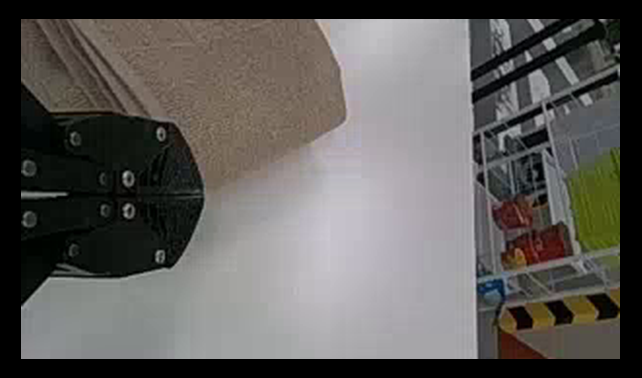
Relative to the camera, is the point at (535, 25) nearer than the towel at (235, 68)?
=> no
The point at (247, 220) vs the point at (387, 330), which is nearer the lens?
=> the point at (247, 220)
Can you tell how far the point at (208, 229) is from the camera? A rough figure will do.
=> 27 centimetres
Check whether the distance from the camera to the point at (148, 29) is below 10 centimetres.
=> no
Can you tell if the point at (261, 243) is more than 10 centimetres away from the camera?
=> yes
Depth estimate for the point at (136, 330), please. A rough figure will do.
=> 23 centimetres
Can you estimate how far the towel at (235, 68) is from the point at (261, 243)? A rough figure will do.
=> 12 centimetres
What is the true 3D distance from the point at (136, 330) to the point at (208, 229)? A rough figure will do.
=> 7 centimetres
